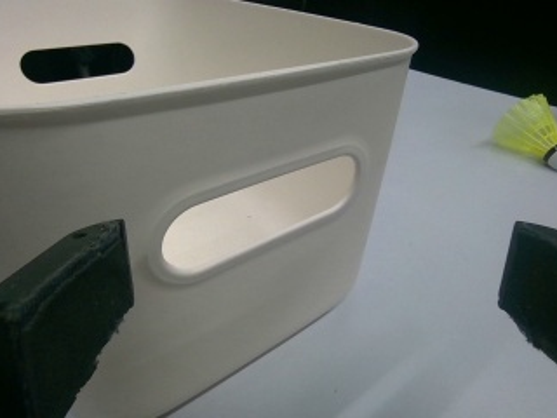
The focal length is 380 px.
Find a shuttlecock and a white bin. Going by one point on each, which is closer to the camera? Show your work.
Shuttlecock: at (526, 134), depth: about 40.2 cm
White bin: at (244, 117), depth: about 11.7 cm
Compare the depths: 11.7 < 40.2
Answer: white bin
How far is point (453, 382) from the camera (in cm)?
19.3
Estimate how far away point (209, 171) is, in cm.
11.9
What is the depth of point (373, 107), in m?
0.154
